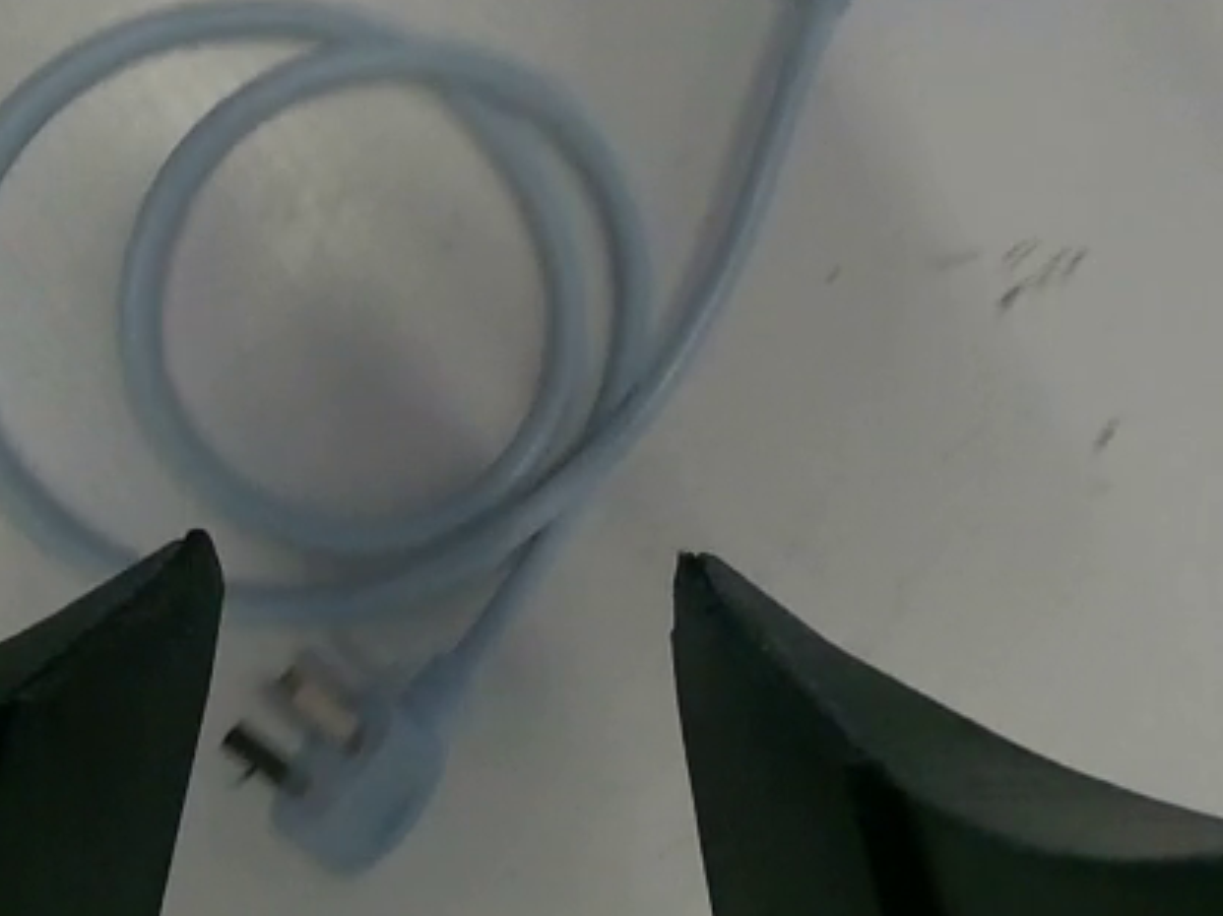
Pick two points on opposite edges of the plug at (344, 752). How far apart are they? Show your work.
Real span ≈ 4.1 cm
Opposite edges: (277, 829), (398, 692)
Apparent span = sqrt((398 - 277)^2 + (829 - 692)^2) = 183 px
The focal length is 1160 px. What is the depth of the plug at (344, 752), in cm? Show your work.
Distance from the camera = focal length * real span / apparent span = 1160 * 4.1 / 183 = 26.0 cm
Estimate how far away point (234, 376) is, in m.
0.236
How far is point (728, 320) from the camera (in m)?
0.261
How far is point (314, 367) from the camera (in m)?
0.240
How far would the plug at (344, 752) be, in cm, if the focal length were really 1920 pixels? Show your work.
Distance from the camera = focal length * real span / apparent span = 1920 * 4.1 / 183 = 43.0 cm
